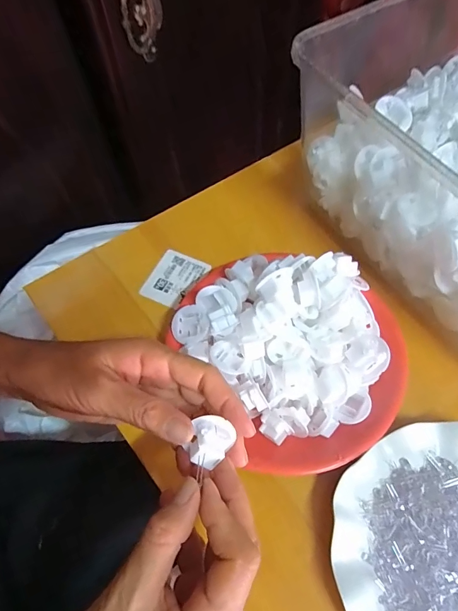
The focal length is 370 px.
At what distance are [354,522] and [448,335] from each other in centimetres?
18.9

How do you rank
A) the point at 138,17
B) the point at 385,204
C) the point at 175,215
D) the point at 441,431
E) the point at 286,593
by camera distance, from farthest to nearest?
the point at 138,17 → the point at 175,215 → the point at 385,204 → the point at 441,431 → the point at 286,593

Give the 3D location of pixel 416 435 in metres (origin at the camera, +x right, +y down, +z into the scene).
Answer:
(0.147, 0.103, 0.263)

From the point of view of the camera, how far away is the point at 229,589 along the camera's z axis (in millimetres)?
150

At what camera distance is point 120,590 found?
0.513ft

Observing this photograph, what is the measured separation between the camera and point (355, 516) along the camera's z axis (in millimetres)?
240

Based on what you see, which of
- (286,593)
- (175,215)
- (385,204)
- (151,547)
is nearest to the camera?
(151,547)

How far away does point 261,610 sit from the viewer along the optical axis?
225 millimetres

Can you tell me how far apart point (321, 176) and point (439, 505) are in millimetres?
297

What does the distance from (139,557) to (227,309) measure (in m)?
0.18

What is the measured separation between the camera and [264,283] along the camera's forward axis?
0.28 m

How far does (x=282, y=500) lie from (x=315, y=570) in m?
0.05

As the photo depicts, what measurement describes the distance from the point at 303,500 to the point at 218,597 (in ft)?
0.42

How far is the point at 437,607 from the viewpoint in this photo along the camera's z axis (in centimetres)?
20.4

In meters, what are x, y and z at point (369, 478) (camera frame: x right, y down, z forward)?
(0.107, 0.131, 0.251)

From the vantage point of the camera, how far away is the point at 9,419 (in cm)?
48.0

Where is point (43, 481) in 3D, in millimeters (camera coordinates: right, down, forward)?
(-184, 181, 365)

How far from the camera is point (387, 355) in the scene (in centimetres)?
26.8

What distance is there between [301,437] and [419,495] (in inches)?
3.76

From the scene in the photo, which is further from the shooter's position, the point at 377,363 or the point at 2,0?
the point at 2,0

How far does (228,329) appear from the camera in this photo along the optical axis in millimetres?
297

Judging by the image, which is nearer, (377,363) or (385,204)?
(377,363)
